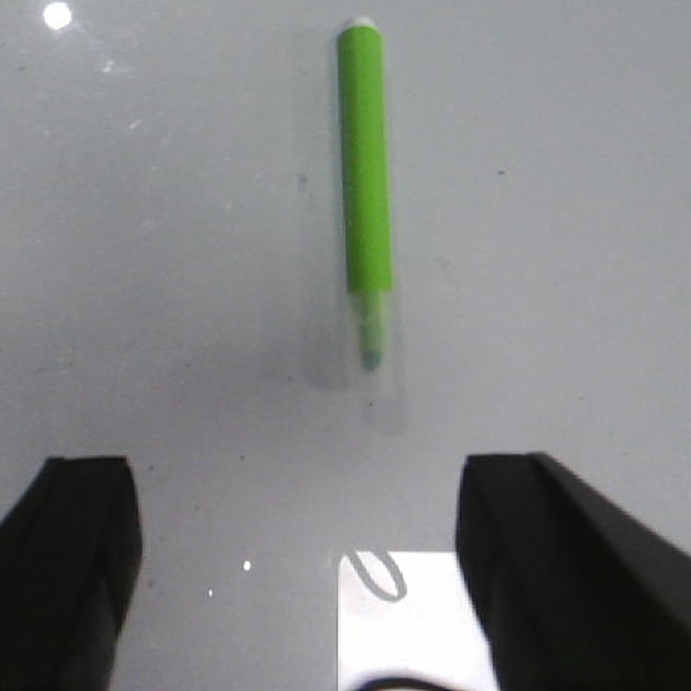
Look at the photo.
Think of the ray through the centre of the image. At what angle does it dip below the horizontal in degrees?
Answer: 82
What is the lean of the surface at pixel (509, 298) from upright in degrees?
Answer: 90
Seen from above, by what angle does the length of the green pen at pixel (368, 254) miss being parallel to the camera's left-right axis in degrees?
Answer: 88
